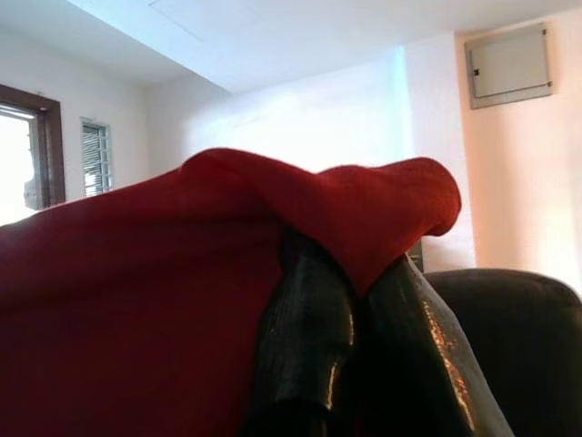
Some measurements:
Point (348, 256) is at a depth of 6.2 cm.
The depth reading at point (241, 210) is 9.4 cm.
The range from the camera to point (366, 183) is 7.0 cm.
